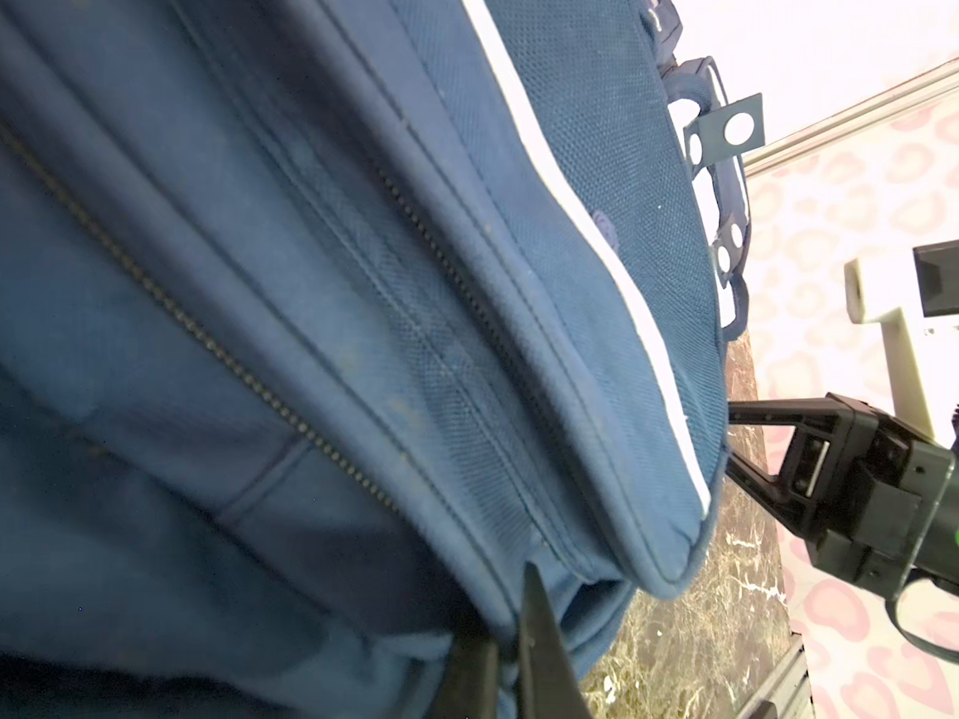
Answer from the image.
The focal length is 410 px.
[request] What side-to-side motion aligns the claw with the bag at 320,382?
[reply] Left 0.028 m.
